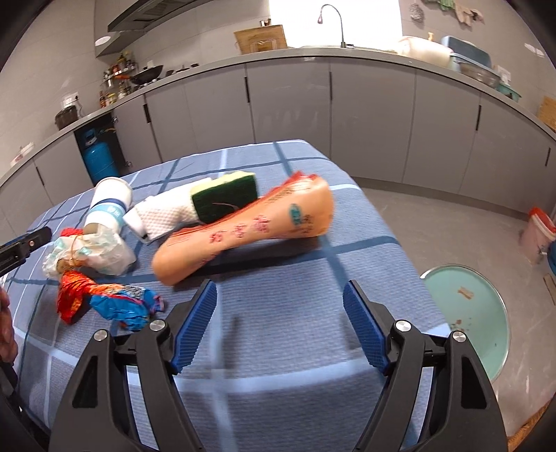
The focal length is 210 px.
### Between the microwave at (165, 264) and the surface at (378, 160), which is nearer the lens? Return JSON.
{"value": null}

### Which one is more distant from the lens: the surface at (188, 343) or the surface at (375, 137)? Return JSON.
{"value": "surface at (375, 137)"}

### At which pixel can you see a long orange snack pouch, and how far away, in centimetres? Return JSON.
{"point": [243, 233], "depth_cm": 15.5}

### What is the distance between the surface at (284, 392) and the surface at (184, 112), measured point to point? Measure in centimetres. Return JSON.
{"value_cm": 144.9}

